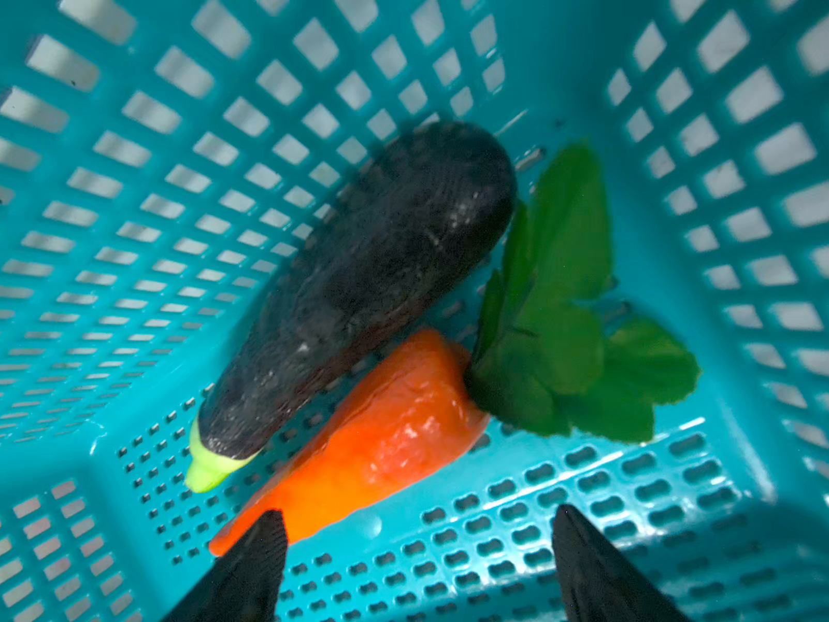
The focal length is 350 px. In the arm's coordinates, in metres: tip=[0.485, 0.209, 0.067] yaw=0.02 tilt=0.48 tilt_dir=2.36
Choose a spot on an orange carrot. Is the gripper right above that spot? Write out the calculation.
Orange carrot: at (407, 422)
Where the gripper would land: (450, 448)
Error right in the image: about -0.006 m
Error up in the image: about 0.022 m
Image right, in the arm's axes = (cos(yaw), sin(yaw)) = (cos(0.02), sin(0.02)) = (1.000, 0.020)
Image up, in the arm's axes = (-sin(yaw), cos(yaw)) = (-0.020, 1.000)
Move = error right * image right + error up * image up = -0.006 * (1.000, 0.020) + 0.022 * (-0.020, 1.000) = (-0.006, 0.022) m
Goal = tip + move = (0.485, 0.209) + (-0.006, 0.022) = (0.479, 0.231) m
Distance to move = sqrt((-0.006)^2 + 0.022^2) = 0.023 m
Lined up (within 0.02 m)? 0.023 >= 0.02, so no
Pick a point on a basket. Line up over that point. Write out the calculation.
Basket: at (138, 141)
Where the gripper would land: (450, 448)
Error right in the image: about -0.050 m
Error up in the image: about 0.088 m
Image right, in the arm's axes = (cos(yaw), sin(yaw)) = (cos(0.02), sin(0.02)) = (1.000, 0.020)
Image up, in the arm's axes = (-sin(yaw), cos(yaw)) = (-0.020, 1.000)
Move = error right * image right + error up * image up = -0.050 * (1.000, 0.020) + 0.088 * (-0.020, 1.000) = (-0.052, 0.087) m
Goal = tip + move = (0.485, 0.209) + (-0.052, 0.087) = (0.433, 0.296) m
Distance to move = sqrt((-0.052)^2 + 0.087^2) = 0.101 m
Lined up before the move (within 0.02 m)? 0.101 >= 0.02, so no
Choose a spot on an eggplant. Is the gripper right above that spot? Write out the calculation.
Eggplant: at (424, 212)
Where the gripper would land: (450, 448)
Error right in the image: about 0.001 m
Error up in the image: about 0.078 m
Image right, in the arm's axes = (cos(yaw), sin(yaw)) = (cos(0.02), sin(0.02)) = (1.000, 0.020)
Image up, in the arm's axes = (-sin(yaw), cos(yaw)) = (-0.020, 1.000)
Move = error right * image right + error up * image up = 0.001 * (1.000, 0.020) + 0.078 * (-0.020, 1.000) = (-0.001, 0.078) m
Goal = tip + move = (0.485, 0.209) + (-0.001, 0.078) = (0.484, 0.287) m
Distance to move = sqrt((-0.001)^2 + 0.078^2) = 0.078 m
Lined up (within 0.02 m)? 0.078 >= 0.02, so no
